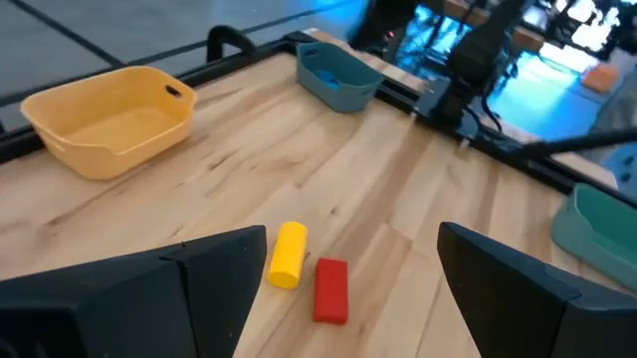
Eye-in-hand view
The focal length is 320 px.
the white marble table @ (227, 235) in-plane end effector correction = not found
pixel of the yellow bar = (289, 254)
